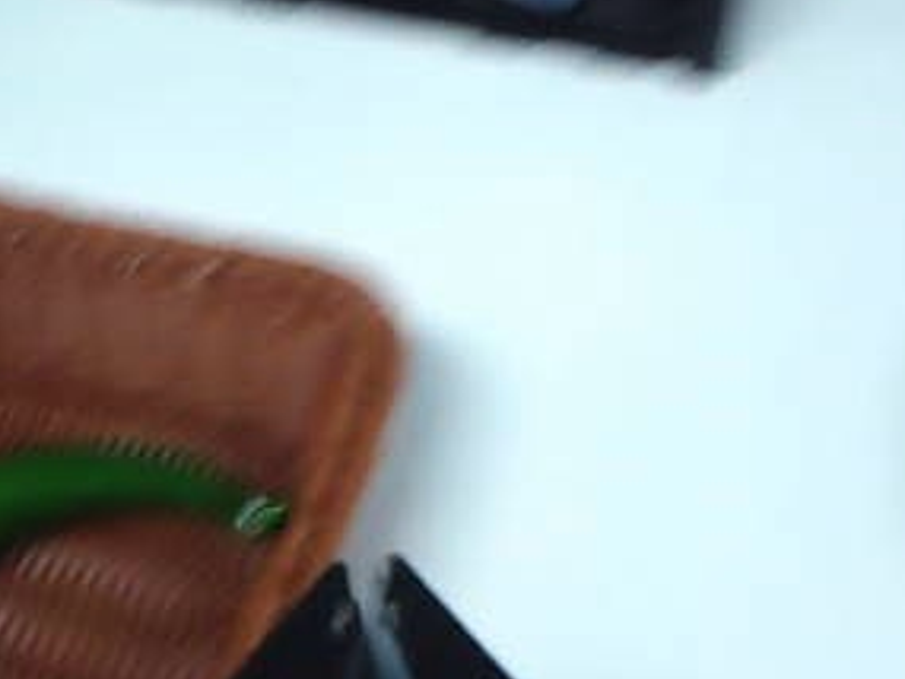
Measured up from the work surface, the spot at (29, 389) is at 0.7 inches.
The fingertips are 10.4 inches off the work surface.
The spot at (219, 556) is 0.6 inches above the work surface.
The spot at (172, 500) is 1.2 inches above the work surface.
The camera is 15.0 inches above the work surface.
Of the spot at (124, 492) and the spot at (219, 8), the spot at (124, 492) is higher.
